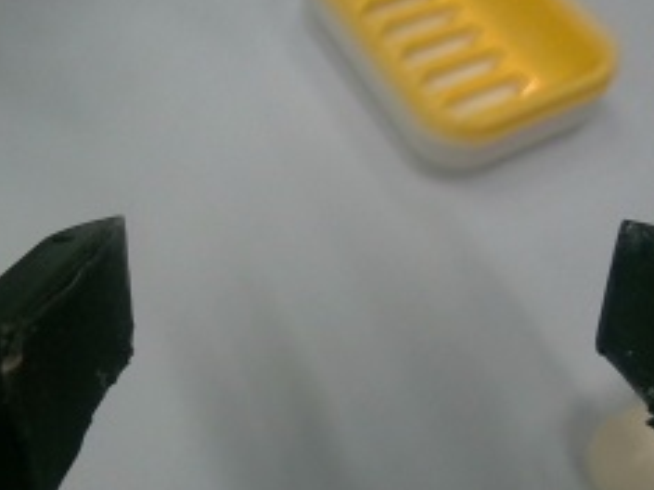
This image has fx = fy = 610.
[INFO] the surface at (32, 279) compared to the surface at (73, 68), nearer: the surface at (32, 279)
[INFO] lens-to-surface at (493, 207) distance: 9.9 in
[INFO] nearer item, the surface at (524, 34) vs the surface at (299, 296): the surface at (299, 296)
